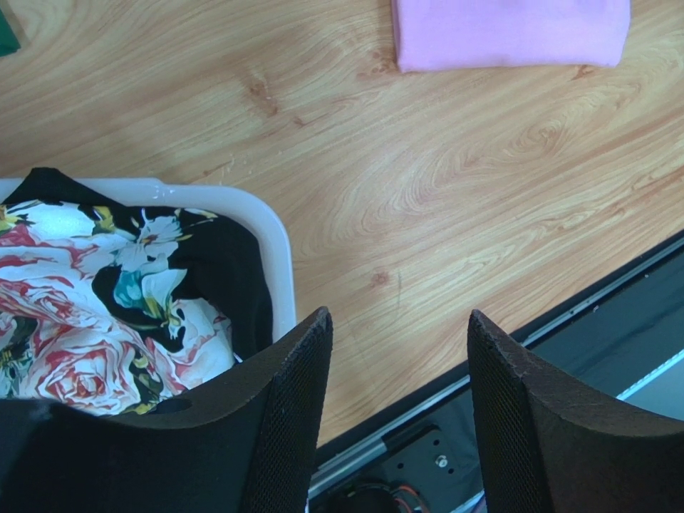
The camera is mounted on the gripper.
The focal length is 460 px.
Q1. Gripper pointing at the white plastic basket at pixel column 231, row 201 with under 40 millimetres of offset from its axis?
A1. no

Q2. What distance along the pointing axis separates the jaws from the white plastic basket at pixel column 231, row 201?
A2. about 4 inches

